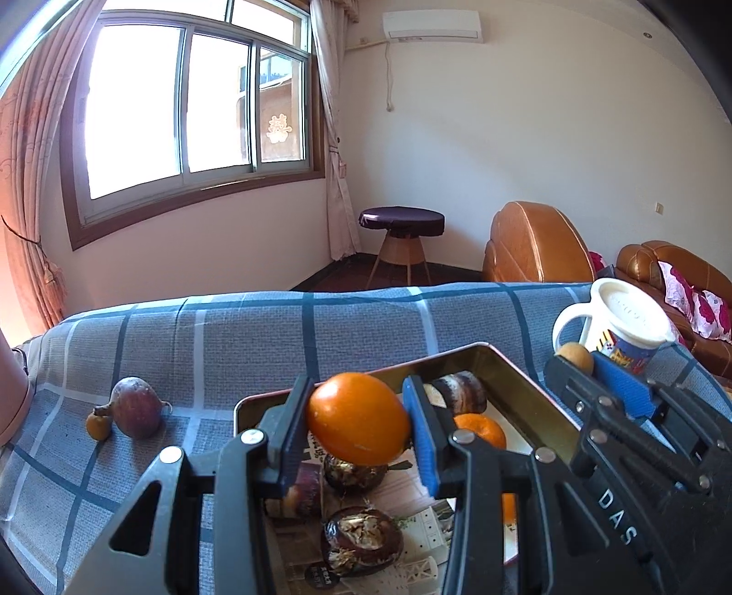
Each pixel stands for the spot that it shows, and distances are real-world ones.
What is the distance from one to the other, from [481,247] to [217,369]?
7.682 feet

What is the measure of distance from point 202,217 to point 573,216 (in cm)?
260.7

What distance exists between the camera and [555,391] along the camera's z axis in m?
0.111

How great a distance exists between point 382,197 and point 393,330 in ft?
7.431

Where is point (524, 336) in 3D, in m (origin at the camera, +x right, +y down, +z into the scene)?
(0.167, 0.023, 0.246)

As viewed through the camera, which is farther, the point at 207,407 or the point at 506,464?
the point at 207,407

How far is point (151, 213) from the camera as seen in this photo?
0.878 m

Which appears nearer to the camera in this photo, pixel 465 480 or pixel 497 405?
pixel 465 480

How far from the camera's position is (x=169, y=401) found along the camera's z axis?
0.201 meters

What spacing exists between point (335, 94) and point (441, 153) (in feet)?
3.152

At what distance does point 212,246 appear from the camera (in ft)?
4.102

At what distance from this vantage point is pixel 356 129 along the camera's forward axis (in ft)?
6.639

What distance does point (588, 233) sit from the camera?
1.691 meters

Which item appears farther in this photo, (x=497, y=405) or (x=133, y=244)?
(x=133, y=244)

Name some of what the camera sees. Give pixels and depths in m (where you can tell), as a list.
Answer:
- small yellow fruit (99, 425)
- metal tray (526, 389): 0.174 m
- purple passion fruit (136, 407): 0.156 m
- stool (401, 229): 1.771 m

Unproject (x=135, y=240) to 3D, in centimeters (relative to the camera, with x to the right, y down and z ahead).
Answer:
(-89.8, -29.3, 83.7)

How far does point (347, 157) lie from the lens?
7.118 ft

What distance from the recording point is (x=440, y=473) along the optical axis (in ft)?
0.219
